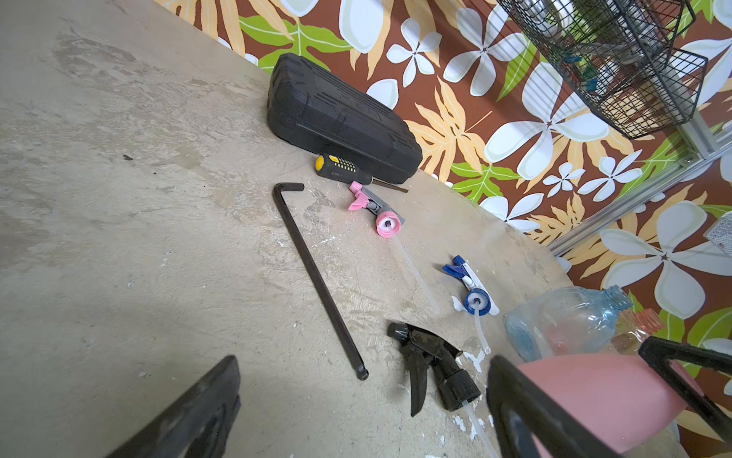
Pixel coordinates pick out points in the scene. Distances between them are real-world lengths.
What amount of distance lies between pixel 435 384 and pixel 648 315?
0.347 meters

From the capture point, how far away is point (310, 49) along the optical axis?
0.460 m

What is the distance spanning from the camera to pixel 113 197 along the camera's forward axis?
0.605 ft

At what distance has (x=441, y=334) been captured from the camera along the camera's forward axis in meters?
0.291

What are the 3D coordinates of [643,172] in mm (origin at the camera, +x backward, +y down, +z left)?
(-663, -132, -726)

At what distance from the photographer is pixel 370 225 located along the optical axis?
340 millimetres

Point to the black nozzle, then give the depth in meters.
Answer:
(457, 386), 0.224 meters

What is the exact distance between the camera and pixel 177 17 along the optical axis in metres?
0.390

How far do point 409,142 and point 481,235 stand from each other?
0.259 meters

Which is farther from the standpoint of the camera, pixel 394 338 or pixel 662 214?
pixel 662 214

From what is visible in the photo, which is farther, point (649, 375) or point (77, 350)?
point (649, 375)

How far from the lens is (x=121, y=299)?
0.153 m

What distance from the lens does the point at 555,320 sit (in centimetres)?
32.5

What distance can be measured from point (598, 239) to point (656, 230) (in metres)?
0.119

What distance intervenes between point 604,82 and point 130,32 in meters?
0.777

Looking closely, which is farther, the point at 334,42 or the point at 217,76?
the point at 334,42

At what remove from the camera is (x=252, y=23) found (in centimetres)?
43.1

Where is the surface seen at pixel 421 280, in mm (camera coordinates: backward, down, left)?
(-332, 65, -74)
